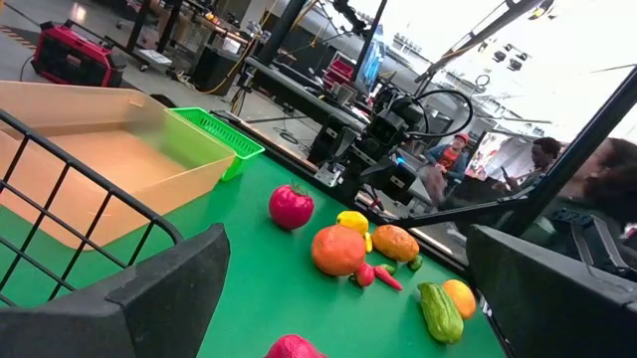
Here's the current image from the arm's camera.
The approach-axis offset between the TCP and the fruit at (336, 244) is 0.287 meters.
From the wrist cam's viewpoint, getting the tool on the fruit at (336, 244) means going down.
